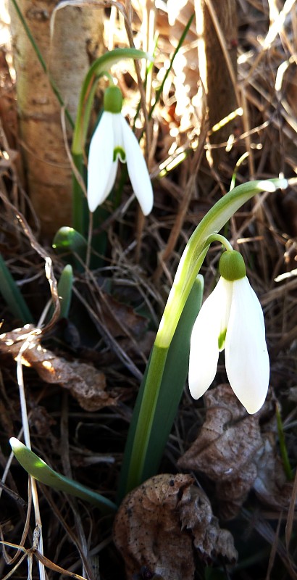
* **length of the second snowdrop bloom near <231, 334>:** 0.026 meters
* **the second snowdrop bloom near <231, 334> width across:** 0.012 meters
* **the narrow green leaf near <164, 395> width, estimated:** 0.008 meters
